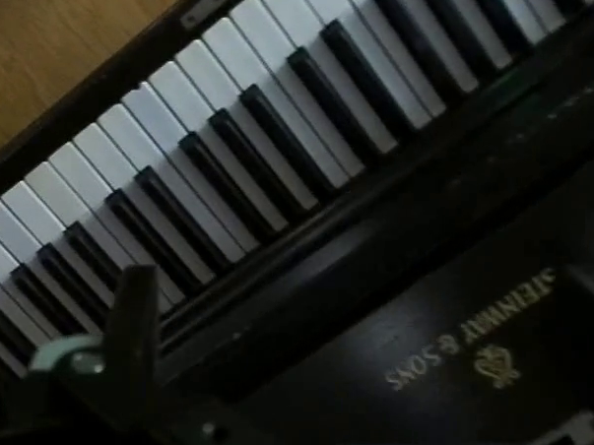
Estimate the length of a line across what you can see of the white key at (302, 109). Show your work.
Actual span ≈ 14.3 cm
Endpoints: (227, 17), (354, 173)
Span in the image = √((354 − 227)² + (173 − 17)²) = 201 px
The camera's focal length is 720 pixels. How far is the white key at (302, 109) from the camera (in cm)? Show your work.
Distance = focal length × actual span ÷ span in the image = 720 × 14.3 ÷ 201 = 51.2 cm
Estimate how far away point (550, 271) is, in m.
0.41
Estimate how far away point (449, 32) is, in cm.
49.5
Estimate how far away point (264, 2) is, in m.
0.49
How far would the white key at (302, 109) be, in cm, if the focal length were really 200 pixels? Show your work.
Distance = focal length × actual span ÷ span in the image = 200 × 14.3 ÷ 201 = 14.2 cm
